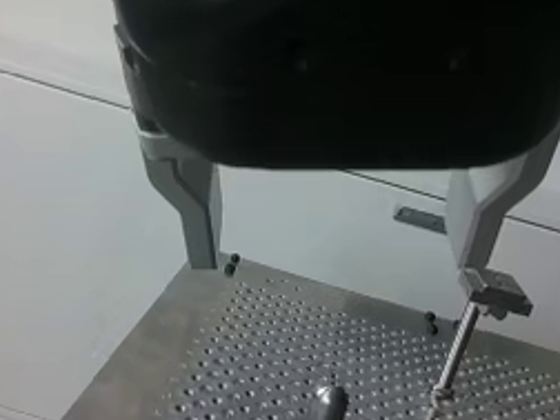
What's the straight distance from point (327, 234) over to point (370, 290)?
a) 28.1 cm
b) 18.8 cm
c) 12.6 cm
d) 42.0 cm

c

What's the straight distance from point (125, 178) over to point (130, 358)?
a) 76.6 cm
b) 160.1 cm

a

What's the straight distance from point (358, 398) over to point (132, 265)?
a) 385.1 cm
b) 82.0 cm
c) 177.7 cm
d) 37.8 cm

b

For this image, determine the depth of point (370, 290).
a) 119.6 cm
b) 56.5 cm

a

How much distance separates the camera from point (130, 358)?
a) 48.3 cm
b) 29.7 cm

a

